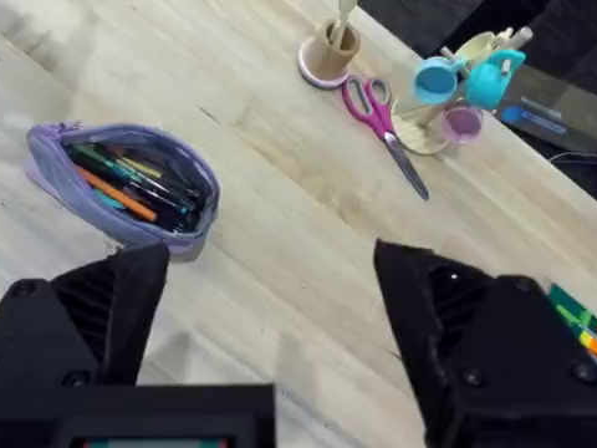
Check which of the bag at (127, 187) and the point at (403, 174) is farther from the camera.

Farther: the point at (403, 174)

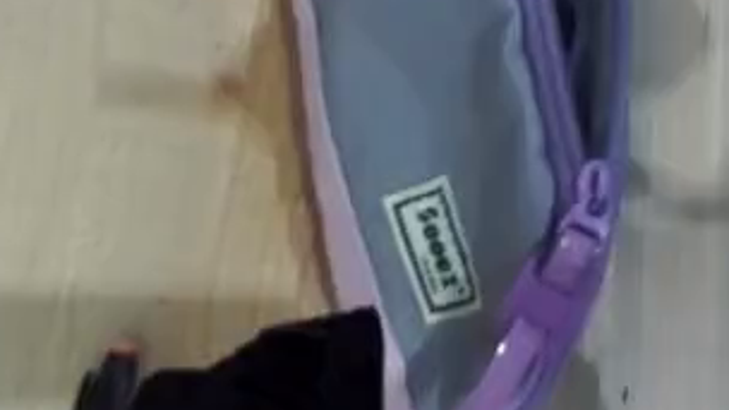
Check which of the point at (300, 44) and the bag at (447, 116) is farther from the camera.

Farther: the point at (300, 44)

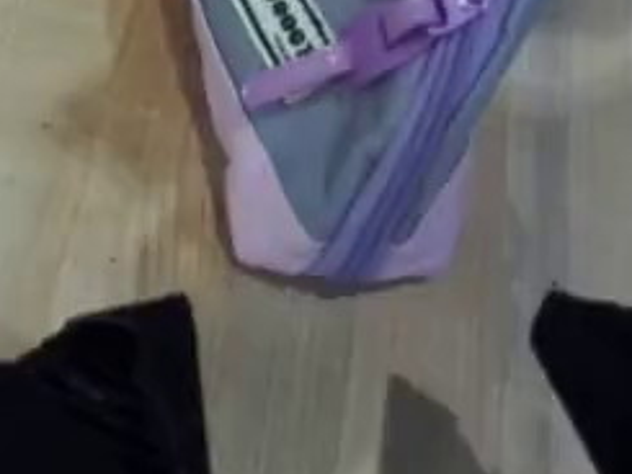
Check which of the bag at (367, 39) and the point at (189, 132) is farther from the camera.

Farther: the point at (189, 132)

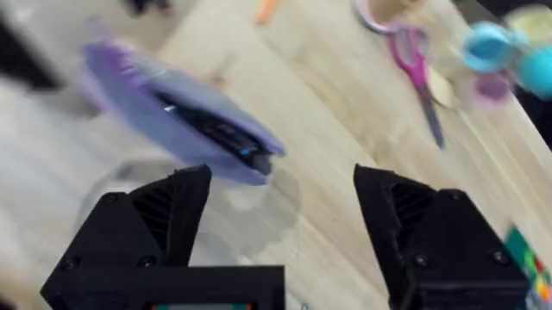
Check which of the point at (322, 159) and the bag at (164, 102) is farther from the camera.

Farther: the point at (322, 159)

